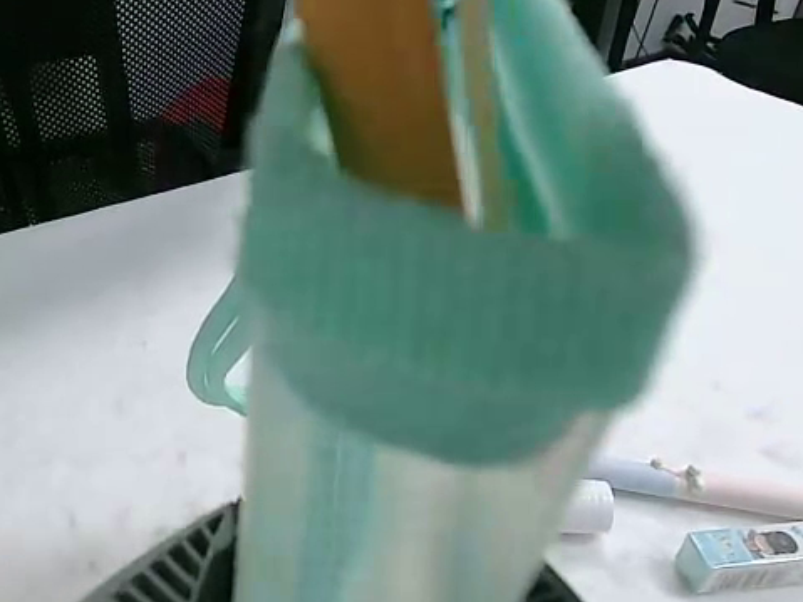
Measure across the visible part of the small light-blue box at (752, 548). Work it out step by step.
Actual span: about 2.0 cm
Endpoints: (751, 528), (756, 587)
Apparent span = sqrt((756 - 751)^2 + (587 - 528)^2) = 59 px
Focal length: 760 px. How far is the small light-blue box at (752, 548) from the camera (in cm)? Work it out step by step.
Depth = focal length * actual span / apparent span = 760 * 2.0 / 59 = 25.8 cm
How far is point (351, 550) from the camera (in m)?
0.077
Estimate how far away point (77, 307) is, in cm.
39.5
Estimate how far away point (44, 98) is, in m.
0.560
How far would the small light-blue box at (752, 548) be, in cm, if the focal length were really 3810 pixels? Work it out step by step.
Depth = focal length * actual span / apparent span = 3810 * 2.0 / 59 = 129.2 cm
